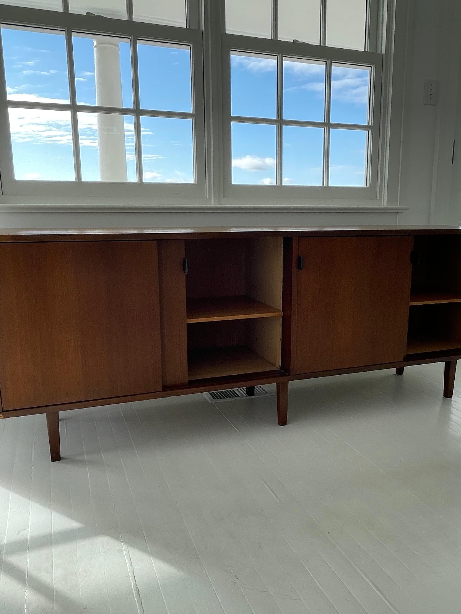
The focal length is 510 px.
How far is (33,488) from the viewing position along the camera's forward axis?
1.64m

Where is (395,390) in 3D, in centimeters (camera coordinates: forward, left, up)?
(252, -84, -42)

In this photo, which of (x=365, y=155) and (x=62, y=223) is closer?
(x=62, y=223)

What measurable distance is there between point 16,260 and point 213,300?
0.88 metres

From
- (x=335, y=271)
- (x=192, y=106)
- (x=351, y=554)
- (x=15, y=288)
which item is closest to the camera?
(x=351, y=554)

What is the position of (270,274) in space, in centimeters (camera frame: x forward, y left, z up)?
(211, -17, 13)

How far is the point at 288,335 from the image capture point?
6.63 feet

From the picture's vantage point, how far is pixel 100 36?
2.25 metres

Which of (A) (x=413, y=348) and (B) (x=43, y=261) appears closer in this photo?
(B) (x=43, y=261)

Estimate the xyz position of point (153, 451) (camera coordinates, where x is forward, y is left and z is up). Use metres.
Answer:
(1.89, 0.29, -0.54)

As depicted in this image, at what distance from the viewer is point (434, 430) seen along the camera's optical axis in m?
2.05

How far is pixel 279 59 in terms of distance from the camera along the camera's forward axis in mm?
2525

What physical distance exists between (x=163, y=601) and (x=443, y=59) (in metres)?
2.95

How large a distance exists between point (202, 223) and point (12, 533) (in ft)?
5.04

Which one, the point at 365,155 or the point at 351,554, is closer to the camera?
the point at 351,554

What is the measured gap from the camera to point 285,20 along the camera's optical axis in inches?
99.2

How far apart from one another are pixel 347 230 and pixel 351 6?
1.44 metres

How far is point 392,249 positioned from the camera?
207cm

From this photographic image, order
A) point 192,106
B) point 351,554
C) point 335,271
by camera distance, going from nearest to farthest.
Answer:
point 351,554 < point 335,271 < point 192,106

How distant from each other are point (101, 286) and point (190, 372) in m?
0.52

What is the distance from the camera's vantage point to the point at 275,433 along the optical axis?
204cm

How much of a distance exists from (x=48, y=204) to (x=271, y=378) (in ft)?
3.89

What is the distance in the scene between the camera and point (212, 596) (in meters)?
1.16
